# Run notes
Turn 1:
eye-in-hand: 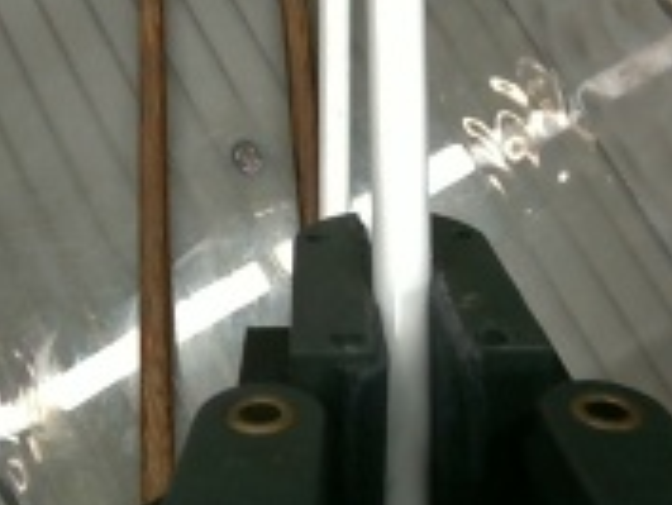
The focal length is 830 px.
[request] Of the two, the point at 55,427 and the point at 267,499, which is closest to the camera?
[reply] the point at 267,499
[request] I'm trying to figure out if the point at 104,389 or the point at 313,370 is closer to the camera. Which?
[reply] the point at 313,370
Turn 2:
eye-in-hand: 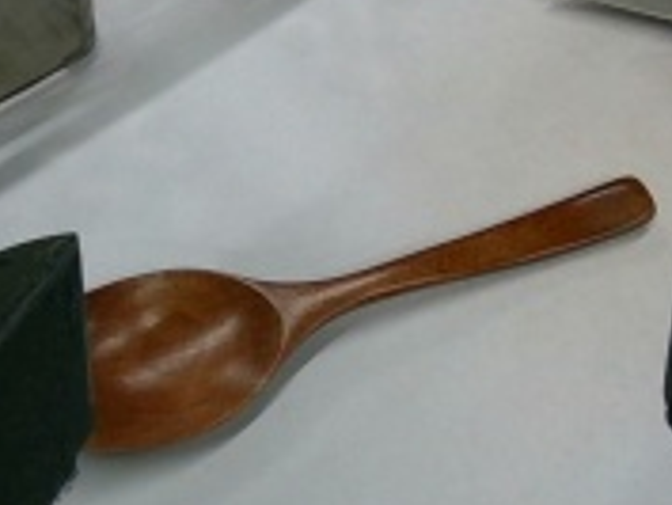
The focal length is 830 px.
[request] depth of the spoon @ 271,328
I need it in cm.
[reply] 20.2 centimetres
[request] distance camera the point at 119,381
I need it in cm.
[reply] 18.8 centimetres
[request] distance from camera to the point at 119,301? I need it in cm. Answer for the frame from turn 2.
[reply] 19.5 centimetres
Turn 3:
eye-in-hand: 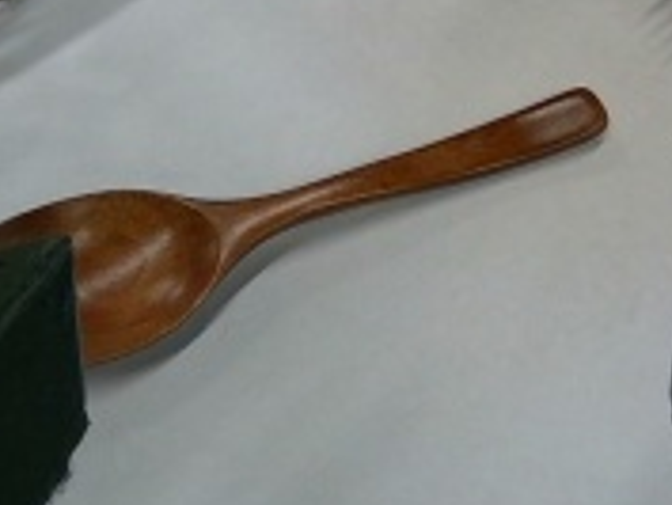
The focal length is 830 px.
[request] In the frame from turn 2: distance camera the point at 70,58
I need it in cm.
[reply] 23.3 centimetres
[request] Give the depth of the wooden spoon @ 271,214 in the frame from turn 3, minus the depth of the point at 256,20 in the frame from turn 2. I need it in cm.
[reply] -5.0 centimetres
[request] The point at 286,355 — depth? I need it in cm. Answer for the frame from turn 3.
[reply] 20.0 centimetres
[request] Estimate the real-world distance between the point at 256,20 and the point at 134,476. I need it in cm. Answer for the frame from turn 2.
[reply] 14.1 centimetres
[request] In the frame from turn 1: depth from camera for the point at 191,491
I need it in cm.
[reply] 6.3 centimetres
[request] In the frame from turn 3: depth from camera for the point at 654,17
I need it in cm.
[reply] 26.3 centimetres
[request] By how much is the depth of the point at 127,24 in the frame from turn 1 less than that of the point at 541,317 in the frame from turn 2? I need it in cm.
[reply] 3.6 centimetres
